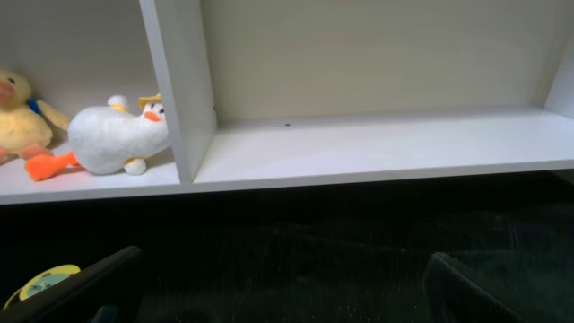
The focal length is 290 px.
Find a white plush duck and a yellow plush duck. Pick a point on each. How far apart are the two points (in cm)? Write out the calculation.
White plush duck: at (117, 138), depth ≈ 31.5 cm
Yellow plush duck: at (24, 129), depth ≈ 37.8 cm
Difference across the image ≈ 15.8 cm
Depth difference = 37.8 - 31.5 = 6.3 cm
Straight-line distance = √(difference across the image² + depth difference²) = √(15.8² + 6.3²) = 17.0 cm
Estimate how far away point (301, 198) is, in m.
0.44
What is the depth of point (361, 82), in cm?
46.3
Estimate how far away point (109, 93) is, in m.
0.43
